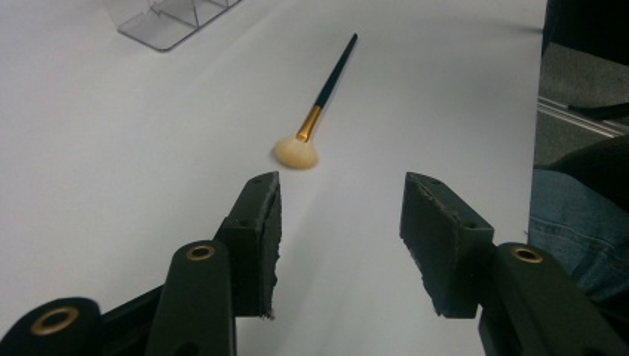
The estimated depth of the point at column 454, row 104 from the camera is 26.3 cm.
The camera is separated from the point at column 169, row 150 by 21.5 cm.
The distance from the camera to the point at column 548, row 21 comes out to 33.6 cm.
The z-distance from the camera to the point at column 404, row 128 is 24.3 cm.
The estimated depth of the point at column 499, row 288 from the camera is 6.4 cm.
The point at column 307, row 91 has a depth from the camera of 25.7 cm.
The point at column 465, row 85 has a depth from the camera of 27.7 cm.
